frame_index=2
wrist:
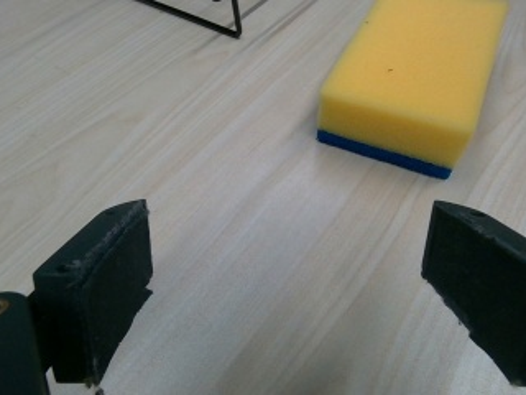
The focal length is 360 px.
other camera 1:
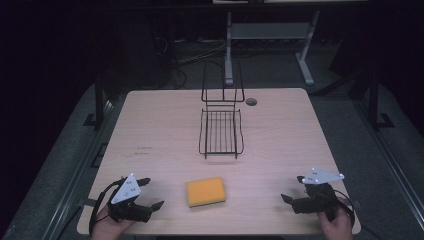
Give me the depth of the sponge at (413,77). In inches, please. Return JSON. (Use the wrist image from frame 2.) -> {"estimate_in": 6.6}
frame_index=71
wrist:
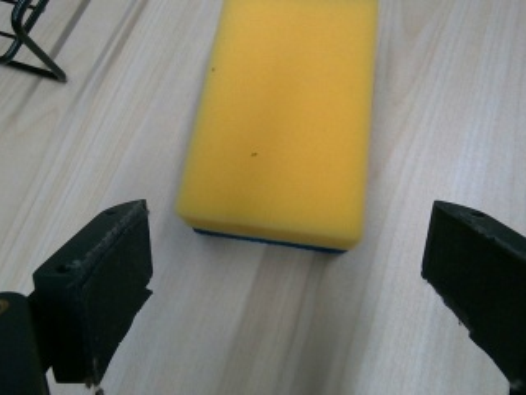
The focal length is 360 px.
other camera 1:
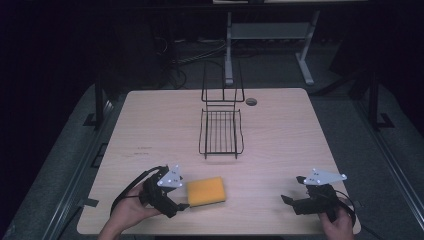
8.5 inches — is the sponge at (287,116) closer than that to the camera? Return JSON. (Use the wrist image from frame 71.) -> {"estimate": true}
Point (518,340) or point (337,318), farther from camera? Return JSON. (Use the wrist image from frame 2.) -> {"estimate": "point (337,318)"}
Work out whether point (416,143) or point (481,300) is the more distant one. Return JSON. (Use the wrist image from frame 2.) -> {"estimate": "point (416,143)"}
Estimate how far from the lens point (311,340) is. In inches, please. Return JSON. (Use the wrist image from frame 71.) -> {"estimate_in": 5.8}
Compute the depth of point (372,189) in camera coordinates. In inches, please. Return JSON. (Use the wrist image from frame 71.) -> {"estimate_in": 6.5}
